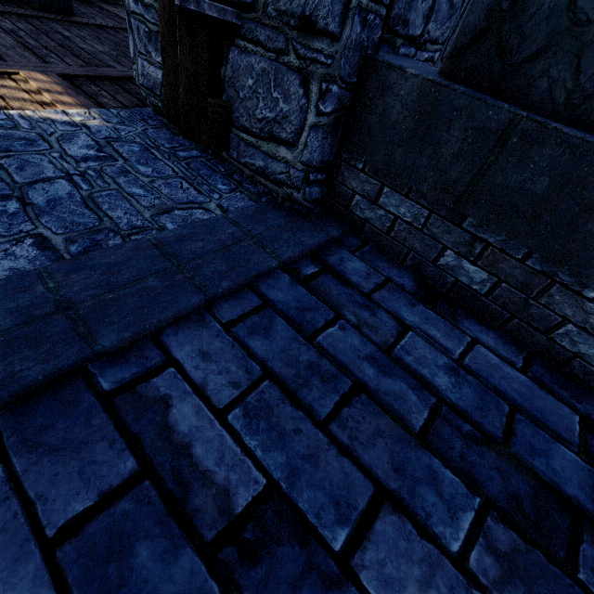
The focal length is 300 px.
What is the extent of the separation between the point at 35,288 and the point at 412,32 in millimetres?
3059

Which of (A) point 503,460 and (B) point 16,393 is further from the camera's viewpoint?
(A) point 503,460

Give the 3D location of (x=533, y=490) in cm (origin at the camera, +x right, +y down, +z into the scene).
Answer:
(100, 82, 126)

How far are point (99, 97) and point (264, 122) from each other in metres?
2.26

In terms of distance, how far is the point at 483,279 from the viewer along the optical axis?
1.88 metres

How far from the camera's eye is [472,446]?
52.6 inches

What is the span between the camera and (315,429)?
1219 millimetres

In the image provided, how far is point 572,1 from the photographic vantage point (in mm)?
1371

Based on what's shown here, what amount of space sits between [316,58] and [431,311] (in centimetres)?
164

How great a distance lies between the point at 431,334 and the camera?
68.6 inches

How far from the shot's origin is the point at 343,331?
5.27 ft

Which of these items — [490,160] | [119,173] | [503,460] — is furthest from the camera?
[119,173]

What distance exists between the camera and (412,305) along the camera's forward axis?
1.89 meters

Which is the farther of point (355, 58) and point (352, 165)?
point (352, 165)

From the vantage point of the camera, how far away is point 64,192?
185cm

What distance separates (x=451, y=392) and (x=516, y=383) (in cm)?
46

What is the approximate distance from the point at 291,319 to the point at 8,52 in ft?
15.3

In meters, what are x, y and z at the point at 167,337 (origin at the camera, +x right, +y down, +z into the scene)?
(-0.59, 0.19, 1.36)

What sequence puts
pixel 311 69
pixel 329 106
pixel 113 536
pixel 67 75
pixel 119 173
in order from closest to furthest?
pixel 113 536, pixel 311 69, pixel 329 106, pixel 119 173, pixel 67 75

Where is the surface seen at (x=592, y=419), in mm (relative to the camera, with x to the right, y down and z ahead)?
(1601, 666, 1608)

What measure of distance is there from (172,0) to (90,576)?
327 cm

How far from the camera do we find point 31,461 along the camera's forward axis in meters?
0.94

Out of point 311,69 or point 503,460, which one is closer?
point 503,460
